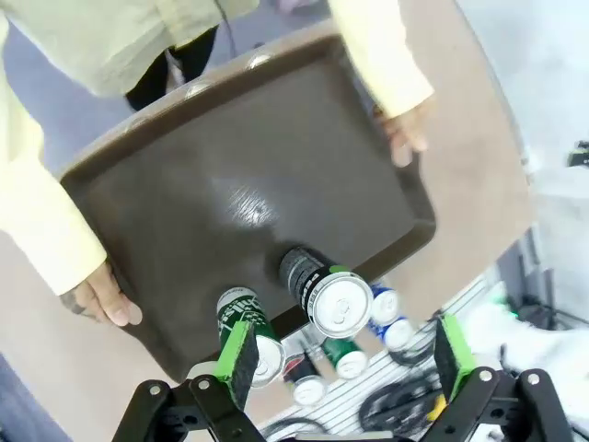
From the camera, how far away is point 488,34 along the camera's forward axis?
4.440 ft

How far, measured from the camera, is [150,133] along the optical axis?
339 mm

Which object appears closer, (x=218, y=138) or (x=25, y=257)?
(x=218, y=138)

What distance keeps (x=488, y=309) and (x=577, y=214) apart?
1192mm

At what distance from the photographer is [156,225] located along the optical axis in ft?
1.189

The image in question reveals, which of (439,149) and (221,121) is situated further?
(439,149)

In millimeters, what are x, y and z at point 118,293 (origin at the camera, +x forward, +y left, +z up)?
(306, 179, -69)

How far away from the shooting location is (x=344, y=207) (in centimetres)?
41.2

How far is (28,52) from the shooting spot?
105.2 cm

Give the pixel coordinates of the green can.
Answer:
(242, 315)

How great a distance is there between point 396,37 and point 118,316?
419mm

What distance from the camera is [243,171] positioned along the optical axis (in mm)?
378

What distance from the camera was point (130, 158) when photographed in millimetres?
347

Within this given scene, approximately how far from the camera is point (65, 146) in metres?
1.173

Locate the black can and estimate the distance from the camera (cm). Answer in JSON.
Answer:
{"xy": [317, 286], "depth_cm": 29.3}

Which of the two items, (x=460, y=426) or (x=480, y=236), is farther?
(x=480, y=236)

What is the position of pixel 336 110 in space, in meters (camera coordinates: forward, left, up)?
(0.393, -0.052, 0.142)

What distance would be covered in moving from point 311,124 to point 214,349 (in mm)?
304

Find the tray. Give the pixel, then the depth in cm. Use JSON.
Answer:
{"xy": [230, 176], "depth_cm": 37.5}

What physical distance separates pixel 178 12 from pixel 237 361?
632mm
